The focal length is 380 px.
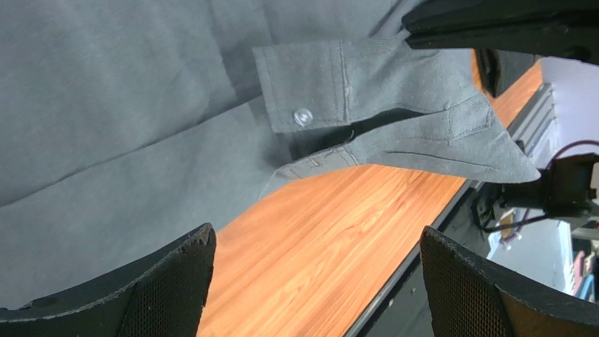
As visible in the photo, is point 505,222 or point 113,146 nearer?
point 113,146

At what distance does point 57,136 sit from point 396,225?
12.67 inches

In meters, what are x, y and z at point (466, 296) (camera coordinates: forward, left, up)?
(0.098, -0.045, -0.034)

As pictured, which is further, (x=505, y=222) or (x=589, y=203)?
(x=505, y=222)

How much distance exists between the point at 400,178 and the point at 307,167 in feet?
0.56

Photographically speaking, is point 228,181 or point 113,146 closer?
point 113,146

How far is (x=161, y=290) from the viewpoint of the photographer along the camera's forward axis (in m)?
0.10

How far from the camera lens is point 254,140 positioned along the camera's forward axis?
28.0 cm

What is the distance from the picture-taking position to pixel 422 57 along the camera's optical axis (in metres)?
0.21

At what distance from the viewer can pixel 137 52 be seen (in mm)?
229

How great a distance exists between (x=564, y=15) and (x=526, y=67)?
0.50 m

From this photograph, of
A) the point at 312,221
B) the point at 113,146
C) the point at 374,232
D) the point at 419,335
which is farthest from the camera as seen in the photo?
the point at 419,335

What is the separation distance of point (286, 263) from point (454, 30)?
8.30 inches

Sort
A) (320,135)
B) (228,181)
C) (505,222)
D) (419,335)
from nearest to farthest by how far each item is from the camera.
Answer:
(228,181) → (320,135) → (419,335) → (505,222)

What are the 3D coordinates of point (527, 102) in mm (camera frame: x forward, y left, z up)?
(661, -407, 118)

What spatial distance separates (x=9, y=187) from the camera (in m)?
0.19

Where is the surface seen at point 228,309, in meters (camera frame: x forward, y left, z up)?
(0.275, 0.052, -0.103)

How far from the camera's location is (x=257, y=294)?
0.29 m

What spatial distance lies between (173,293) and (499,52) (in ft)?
1.72

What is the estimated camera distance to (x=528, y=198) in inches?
21.09

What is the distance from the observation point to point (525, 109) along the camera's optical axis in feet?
2.14

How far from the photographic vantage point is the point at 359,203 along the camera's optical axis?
36.8cm

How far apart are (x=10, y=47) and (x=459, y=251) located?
0.22 meters
